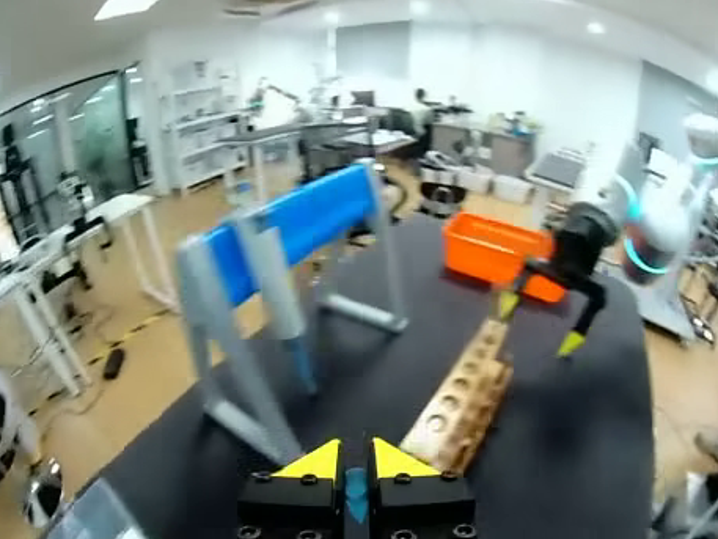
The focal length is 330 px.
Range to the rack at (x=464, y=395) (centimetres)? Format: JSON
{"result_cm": 33.4}

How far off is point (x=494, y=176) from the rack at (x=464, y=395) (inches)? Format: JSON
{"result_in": 148.0}

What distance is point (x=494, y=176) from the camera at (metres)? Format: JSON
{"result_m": 3.573}

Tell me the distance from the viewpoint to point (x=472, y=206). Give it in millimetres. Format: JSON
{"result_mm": 3222}

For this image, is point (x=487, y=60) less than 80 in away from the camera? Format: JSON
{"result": false}

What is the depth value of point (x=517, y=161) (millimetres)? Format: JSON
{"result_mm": 3500}

